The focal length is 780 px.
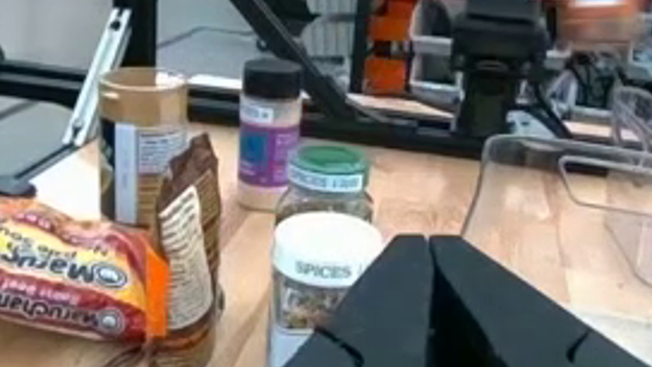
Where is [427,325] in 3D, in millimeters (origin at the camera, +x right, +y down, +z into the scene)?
(10, 14, 76)

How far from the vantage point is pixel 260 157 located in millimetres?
590

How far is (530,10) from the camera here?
0.705 meters

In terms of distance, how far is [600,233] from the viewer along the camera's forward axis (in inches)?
24.16

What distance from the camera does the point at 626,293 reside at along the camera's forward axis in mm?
523

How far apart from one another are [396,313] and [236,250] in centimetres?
46.9

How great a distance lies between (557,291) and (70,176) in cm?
39.2

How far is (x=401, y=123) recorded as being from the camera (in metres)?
0.773

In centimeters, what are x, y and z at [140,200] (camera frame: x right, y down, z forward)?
(-12.4, 1.0, 52.2)

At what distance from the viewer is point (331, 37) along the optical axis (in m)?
2.955

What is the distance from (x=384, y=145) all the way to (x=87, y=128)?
0.936ft

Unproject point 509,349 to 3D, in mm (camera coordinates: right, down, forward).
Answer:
(17, 15, 70)

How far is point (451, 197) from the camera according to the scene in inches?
26.29

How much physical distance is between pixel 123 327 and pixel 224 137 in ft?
1.199

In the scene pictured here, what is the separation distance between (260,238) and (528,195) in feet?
0.843

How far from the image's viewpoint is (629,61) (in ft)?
7.282

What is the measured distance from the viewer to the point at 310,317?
31.4 centimetres
